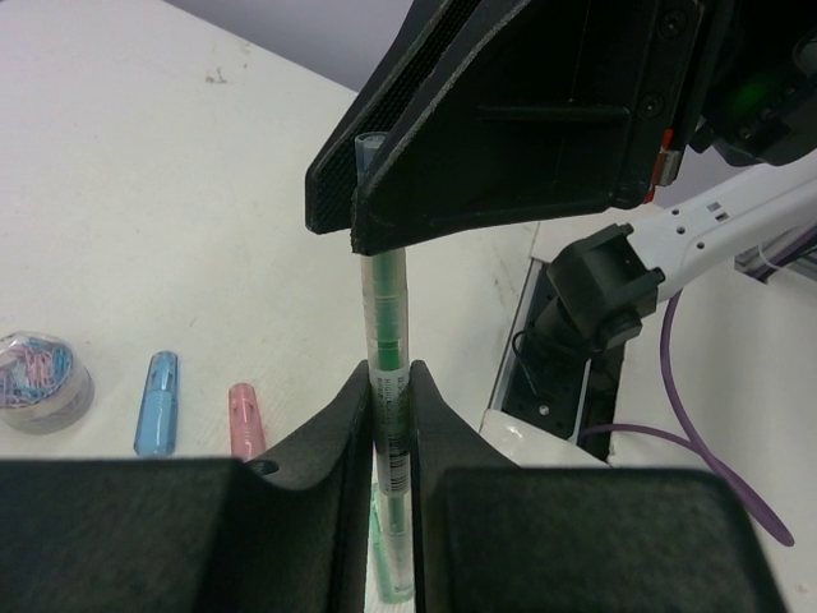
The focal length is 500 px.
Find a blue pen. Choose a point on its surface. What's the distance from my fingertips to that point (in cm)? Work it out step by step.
Where the fingertips would meet: pixel (388, 392), depth: about 14.8 cm
Blue pen: pixel (155, 439), depth: about 36.4 cm
Forward = object depth - fingertip depth = 36.4 - 14.8 = 21.6 cm
Right of the fingertips: about -18.5 cm
Down from the fingertips: about 7.1 cm
Distance = sqrt(forward^2 + right^2 + down^2) = sqrt(21.6^2 + (-18.5)^2 + 7.1^2) = 29.3 cm
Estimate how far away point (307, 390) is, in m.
0.43
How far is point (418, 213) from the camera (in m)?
0.10
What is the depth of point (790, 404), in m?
0.57
